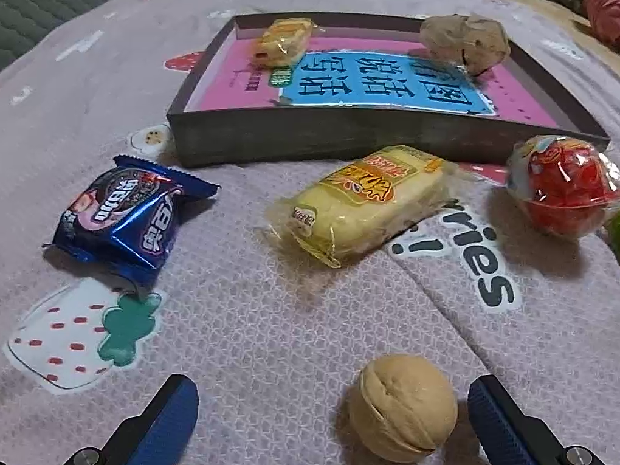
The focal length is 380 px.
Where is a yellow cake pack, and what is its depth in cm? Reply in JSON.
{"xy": [364, 203], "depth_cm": 15.2}
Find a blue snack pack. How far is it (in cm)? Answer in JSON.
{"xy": [133, 219], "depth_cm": 14.3}
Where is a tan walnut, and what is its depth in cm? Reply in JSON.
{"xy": [402, 408], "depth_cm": 10.0}
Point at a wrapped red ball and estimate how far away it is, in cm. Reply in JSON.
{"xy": [564, 191], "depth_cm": 14.0}
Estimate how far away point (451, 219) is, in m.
0.183
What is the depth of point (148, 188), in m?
0.159
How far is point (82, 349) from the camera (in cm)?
12.2
